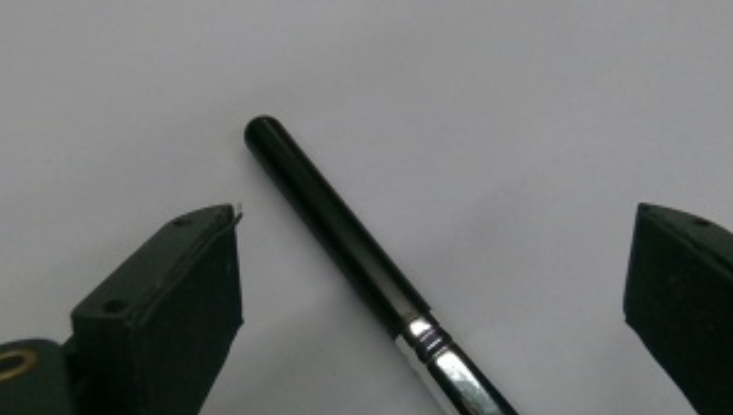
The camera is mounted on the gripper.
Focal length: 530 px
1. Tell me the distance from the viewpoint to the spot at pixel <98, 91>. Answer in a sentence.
The depth is 165 millimeters.
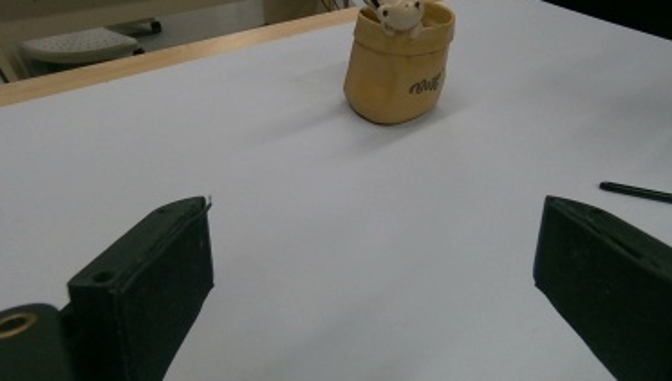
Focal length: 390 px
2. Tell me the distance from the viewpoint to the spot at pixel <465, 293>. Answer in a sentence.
The depth is 208 millimeters.
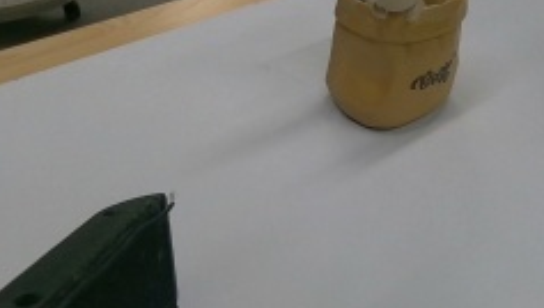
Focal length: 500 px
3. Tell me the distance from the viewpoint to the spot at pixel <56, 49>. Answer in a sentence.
The depth is 459 millimeters.
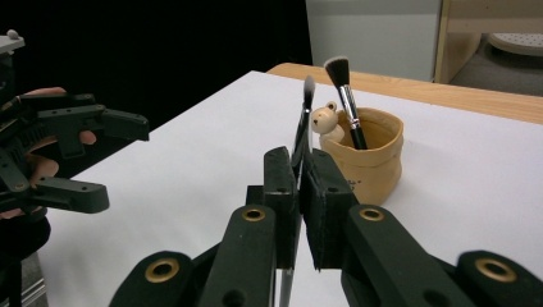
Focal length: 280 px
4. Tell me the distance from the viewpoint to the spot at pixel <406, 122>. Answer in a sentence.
The depth is 378 millimeters.
